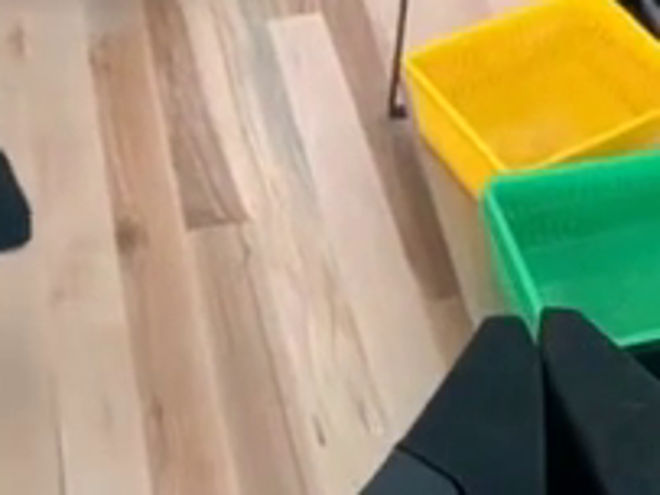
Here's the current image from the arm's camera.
How far away from the viewer does pixel (209, 382) sit? I need it in inches.
Estimated at 24.5 inches.
What is the distance between the camera and pixel (47, 99)? I need it in inches.
That's 29.5 inches.
Can you estimate how far pixel (648, 43) is from pixel (47, 99)? I need it in inches.
roughly 16.2 inches
Figure out whether pixel (447, 24) or pixel (648, 43) is nearer the camera.
Pixel (648, 43).
Compute the depth of pixel (599, 245) in camera coordinates. I need it in inches.
It's about 24.3 inches away.
If you stretched a string from pixel (599, 245) straight to pixel (447, 24), how long would it be? I need it in inches.
Somewhere around 10.6 inches.
